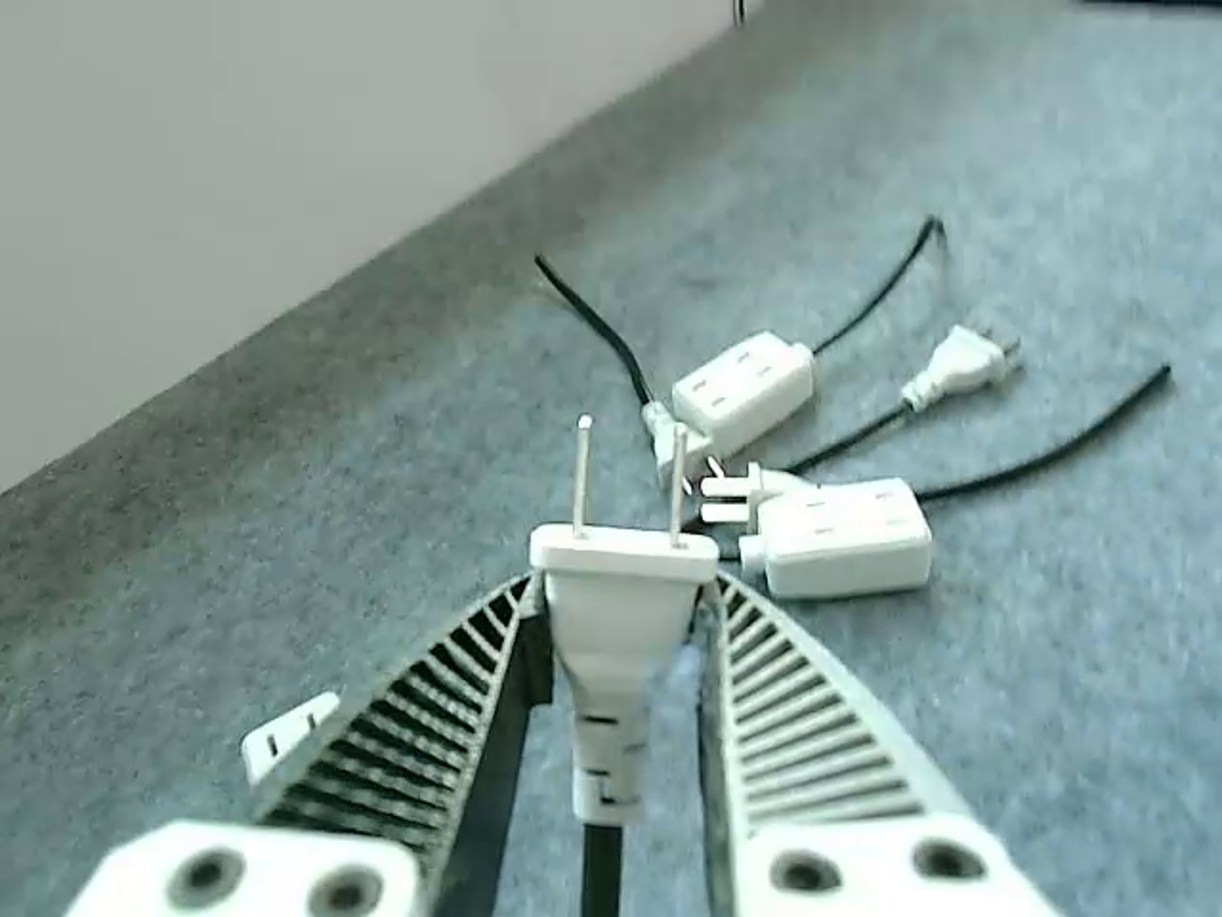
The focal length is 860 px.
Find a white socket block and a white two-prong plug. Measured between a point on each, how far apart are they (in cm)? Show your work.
White socket block: pixel (760, 381), depth ≈ 32.3 cm
White two-prong plug: pixel (621, 587), depth ≈ 11.3 cm
Gap in the image plane ≈ 7.2 cm
Depth gap = 32.3 - 11.3 = 21.0 cm
Total distance = √(gap in the image plane² + depth gap²) = √(7.2² + 21.0²) = 22.2 cm
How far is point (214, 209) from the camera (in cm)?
42.3
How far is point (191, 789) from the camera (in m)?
0.267
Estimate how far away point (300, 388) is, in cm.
41.8
